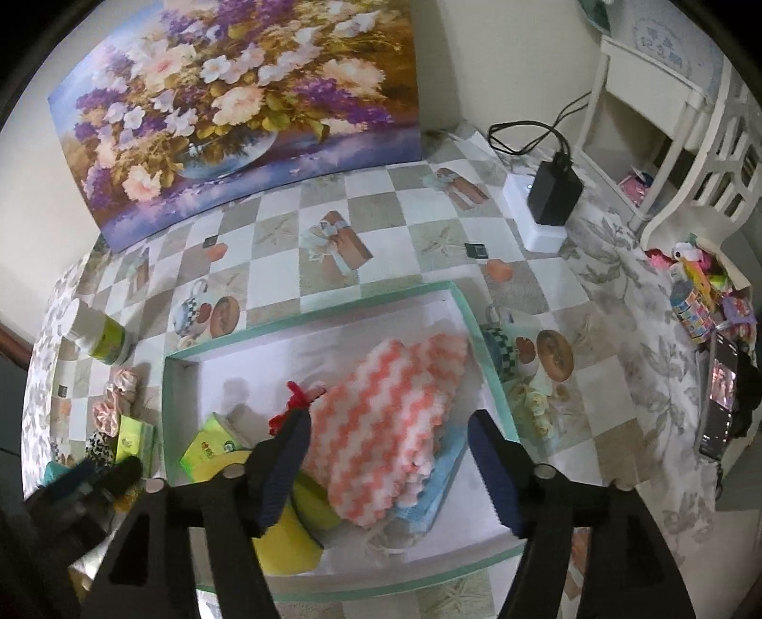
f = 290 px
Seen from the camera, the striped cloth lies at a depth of 7.0 inches.
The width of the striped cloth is 3.1 inches.
